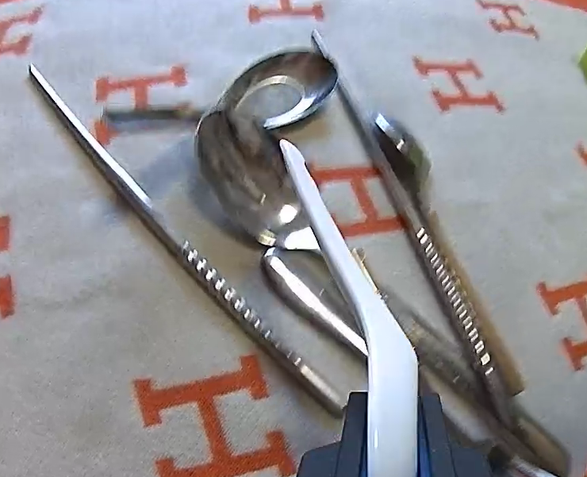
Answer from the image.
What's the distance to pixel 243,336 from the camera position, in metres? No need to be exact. About 0.17 m
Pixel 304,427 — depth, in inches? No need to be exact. About 6 in
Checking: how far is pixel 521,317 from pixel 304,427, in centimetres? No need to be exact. About 11 cm
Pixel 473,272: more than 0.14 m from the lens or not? Yes
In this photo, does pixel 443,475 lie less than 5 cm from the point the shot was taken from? No
